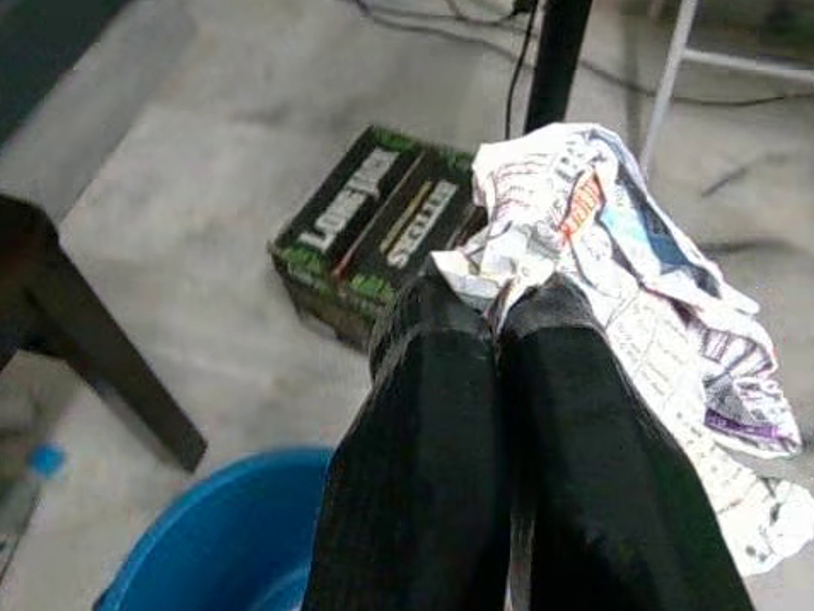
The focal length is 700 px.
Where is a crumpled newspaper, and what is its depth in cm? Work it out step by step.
Position in the image: (635, 299)
Endpoints: (477, 155), (782, 456)
Apparent size = √((782 - 477)² + (456 - 155)²) = 429 px
Real size ≈ 7.9 cm
Depth = focal length · real size / apparent size = 700 · 7.9 / 429 = 12.9 cm
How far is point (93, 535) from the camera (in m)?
0.737
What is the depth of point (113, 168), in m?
1.000
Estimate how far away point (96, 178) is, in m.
0.991
